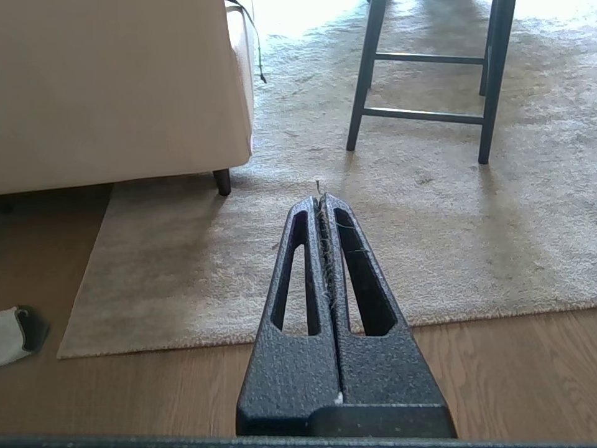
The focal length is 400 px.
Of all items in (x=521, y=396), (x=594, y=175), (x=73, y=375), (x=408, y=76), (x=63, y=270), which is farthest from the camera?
(x=408, y=76)

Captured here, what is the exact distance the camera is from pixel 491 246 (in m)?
0.932

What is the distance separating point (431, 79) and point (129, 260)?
3.833 feet

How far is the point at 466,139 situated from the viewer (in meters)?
1.201

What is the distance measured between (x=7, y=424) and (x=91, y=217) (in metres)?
0.532

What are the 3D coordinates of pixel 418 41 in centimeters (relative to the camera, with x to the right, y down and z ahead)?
(48.5, -74.4, 164.6)

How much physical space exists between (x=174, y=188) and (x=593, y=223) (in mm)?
1074

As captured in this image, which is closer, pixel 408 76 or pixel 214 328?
pixel 214 328

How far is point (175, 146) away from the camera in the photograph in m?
0.908

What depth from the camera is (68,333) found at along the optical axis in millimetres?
852

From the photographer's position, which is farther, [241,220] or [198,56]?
[241,220]

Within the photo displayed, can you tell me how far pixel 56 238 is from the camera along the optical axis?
41.33 inches

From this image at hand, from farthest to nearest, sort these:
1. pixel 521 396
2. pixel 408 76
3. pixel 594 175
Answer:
pixel 408 76, pixel 594 175, pixel 521 396

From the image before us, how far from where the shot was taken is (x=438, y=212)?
3.326 ft

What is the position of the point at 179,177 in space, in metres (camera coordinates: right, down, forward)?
(-0.352, -0.137, 1.166)

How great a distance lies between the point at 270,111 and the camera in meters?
1.371

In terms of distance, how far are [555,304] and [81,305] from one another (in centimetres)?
102.3

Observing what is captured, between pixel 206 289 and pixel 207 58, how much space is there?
19.21 inches

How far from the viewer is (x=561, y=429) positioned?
67.8 cm

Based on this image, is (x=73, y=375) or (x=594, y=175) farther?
(x=594, y=175)

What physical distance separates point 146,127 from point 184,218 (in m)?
0.278

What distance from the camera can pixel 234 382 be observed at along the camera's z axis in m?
0.765

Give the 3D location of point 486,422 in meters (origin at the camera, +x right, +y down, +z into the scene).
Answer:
(0.321, 0.339, 0.688)
